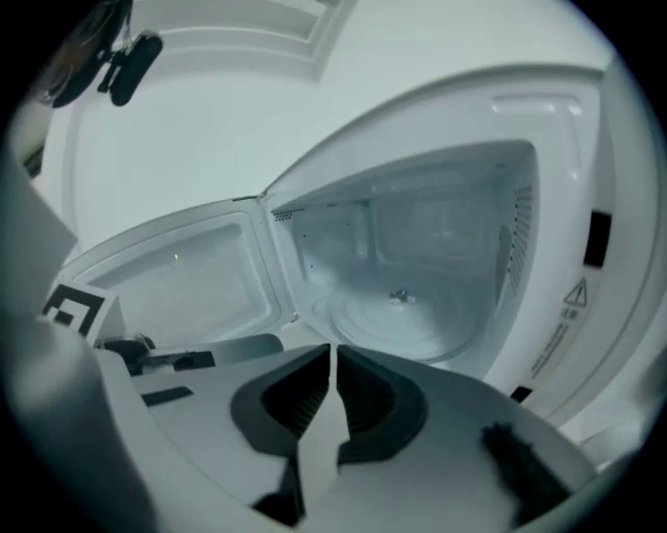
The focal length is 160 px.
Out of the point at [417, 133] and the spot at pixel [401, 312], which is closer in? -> The point at [417, 133].
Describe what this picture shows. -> A gripper with black-edged jaws points toward an open, empty white microwave, with its door swung out to the left and a white wall behind it.
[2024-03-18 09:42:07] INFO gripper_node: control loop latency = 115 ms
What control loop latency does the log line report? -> The log line reports a control loop latency of 115 ms.
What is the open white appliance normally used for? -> Heating food
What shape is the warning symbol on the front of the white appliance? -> The warning symbol is a triangle.
